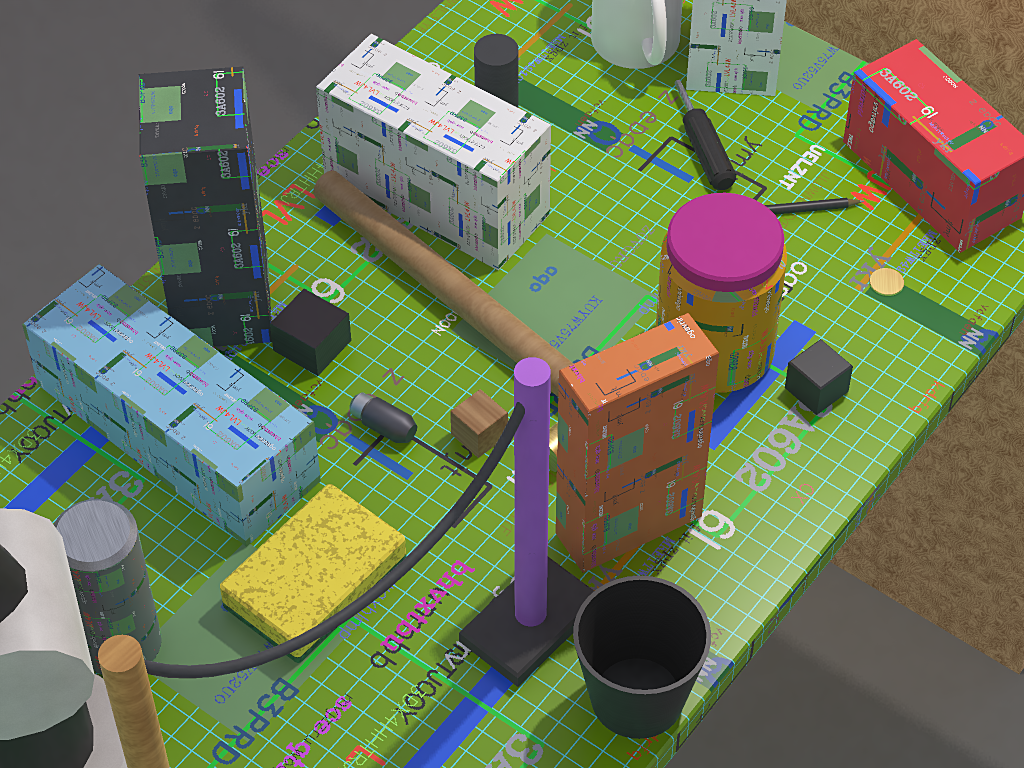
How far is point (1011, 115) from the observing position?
6.634ft

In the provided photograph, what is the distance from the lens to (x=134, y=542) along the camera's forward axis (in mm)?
1482

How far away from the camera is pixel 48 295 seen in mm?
2887

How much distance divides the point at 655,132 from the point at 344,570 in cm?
46.9

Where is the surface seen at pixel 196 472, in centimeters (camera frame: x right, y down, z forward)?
(-20.8, 5.8, 161.2)

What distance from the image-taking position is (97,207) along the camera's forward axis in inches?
116.93

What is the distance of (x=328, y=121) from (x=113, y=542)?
1.412ft

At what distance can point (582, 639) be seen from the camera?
1.519 meters

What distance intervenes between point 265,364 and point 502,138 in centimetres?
23.2

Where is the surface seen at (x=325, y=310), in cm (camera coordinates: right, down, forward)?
(-13.1, -5.2, 171.8)

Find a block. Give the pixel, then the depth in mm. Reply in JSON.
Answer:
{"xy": [310, 332], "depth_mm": 1706}

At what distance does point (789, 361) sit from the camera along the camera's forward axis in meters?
1.691

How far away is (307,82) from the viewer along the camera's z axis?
10.159ft

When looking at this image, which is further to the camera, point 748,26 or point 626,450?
point 748,26

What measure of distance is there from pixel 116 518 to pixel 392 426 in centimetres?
24.9

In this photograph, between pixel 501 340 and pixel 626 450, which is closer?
pixel 626 450

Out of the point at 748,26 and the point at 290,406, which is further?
the point at 748,26

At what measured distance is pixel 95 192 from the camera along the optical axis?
2985 millimetres
